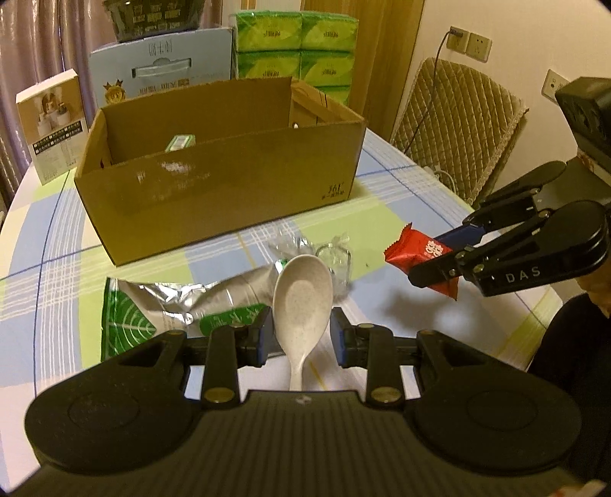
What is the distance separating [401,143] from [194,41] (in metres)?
0.87

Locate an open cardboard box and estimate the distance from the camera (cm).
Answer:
[229, 191], 31.4 cm

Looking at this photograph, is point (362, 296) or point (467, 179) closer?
point (362, 296)

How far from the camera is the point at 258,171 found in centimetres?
31.3

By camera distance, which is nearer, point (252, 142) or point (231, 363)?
point (231, 363)

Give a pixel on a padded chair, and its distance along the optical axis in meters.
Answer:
(455, 126), 0.821 meters

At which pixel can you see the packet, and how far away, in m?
(416, 249), 0.192 m

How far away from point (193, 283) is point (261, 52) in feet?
1.53

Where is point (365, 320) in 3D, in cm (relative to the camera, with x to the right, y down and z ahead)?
(6.8, 8.1, 29.6)

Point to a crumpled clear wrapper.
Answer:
(336, 256)

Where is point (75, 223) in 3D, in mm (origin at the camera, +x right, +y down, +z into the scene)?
(-352, -33, 337)

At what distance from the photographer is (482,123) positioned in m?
0.73

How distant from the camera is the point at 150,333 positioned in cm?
21.3

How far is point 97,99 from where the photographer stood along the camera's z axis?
15.36 inches

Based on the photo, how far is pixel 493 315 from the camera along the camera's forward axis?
30.8cm

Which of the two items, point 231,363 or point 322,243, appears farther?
point 322,243

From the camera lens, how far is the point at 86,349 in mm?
221

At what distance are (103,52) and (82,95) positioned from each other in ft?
0.31

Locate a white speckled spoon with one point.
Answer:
[302,294]

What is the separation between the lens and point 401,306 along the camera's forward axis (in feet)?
1.02

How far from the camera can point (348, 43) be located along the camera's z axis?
52.5 cm

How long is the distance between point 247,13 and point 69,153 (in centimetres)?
44.9
